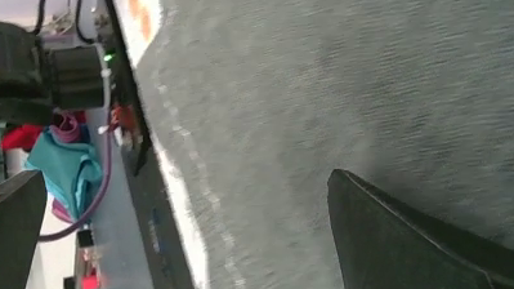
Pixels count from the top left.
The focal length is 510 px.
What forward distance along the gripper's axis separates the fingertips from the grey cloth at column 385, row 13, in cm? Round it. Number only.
3
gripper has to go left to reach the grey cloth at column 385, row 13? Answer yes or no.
No.
